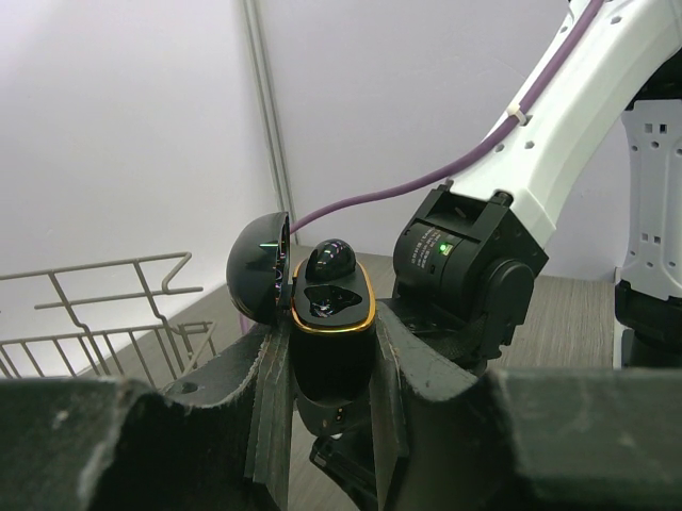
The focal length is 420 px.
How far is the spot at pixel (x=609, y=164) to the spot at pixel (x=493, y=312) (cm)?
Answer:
~59.5 cm
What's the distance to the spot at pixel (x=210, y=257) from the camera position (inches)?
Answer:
Estimated at 34.8 in.
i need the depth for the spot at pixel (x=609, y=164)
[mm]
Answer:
Around 673 mm.
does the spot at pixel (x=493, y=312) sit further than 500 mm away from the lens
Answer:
no
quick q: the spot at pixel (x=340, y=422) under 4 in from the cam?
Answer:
no
